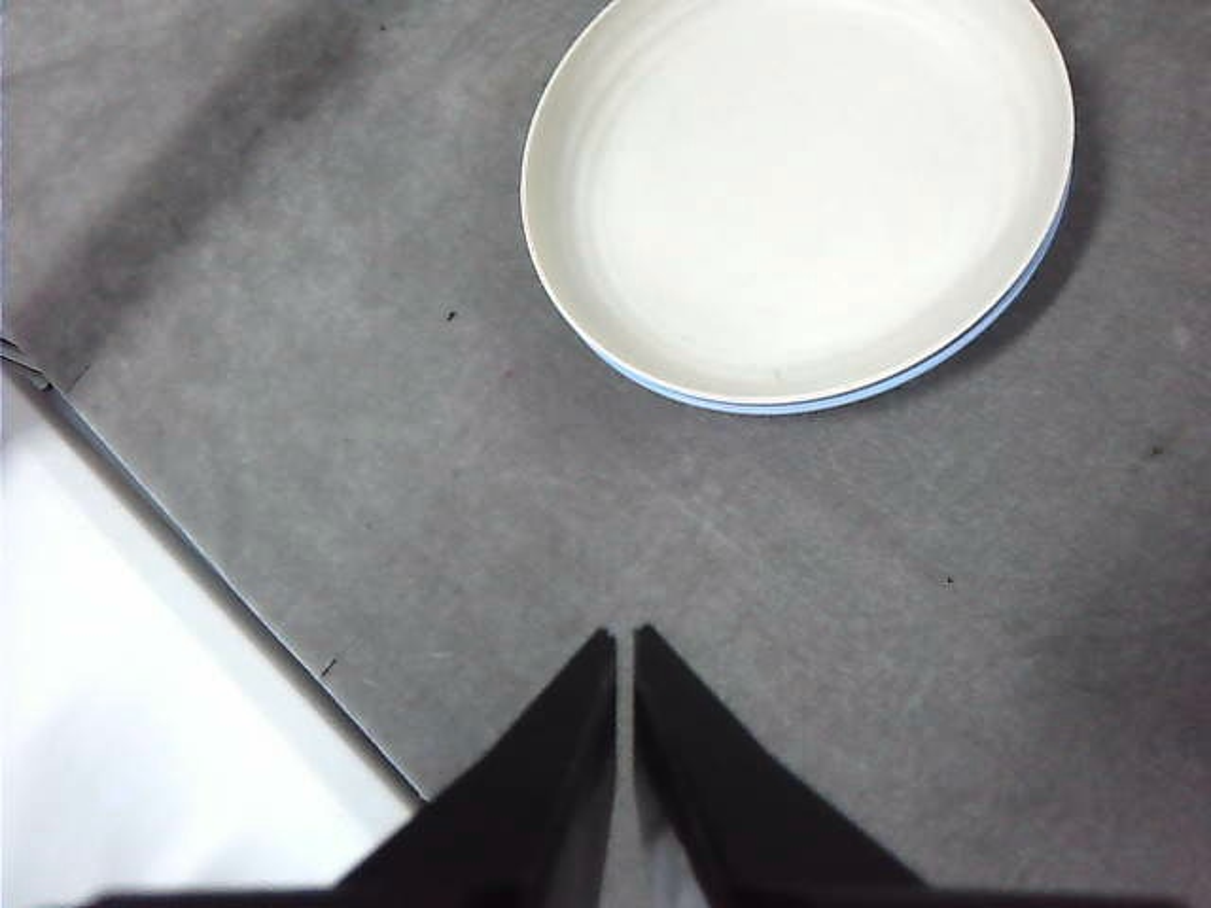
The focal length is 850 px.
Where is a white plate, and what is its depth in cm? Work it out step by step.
Position in the image: (788, 199)
Endpoints: (523, 206), (1062, 206)
Size in the image = 1062 - 523 = 539 px
Physical size ≈ 20.0 cm
Depth = focal length * physical size / size in the image = 850 * 20.0 / 539 = 31.5 cm
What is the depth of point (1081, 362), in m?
0.296
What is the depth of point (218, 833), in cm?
33.6
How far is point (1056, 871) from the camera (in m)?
0.256
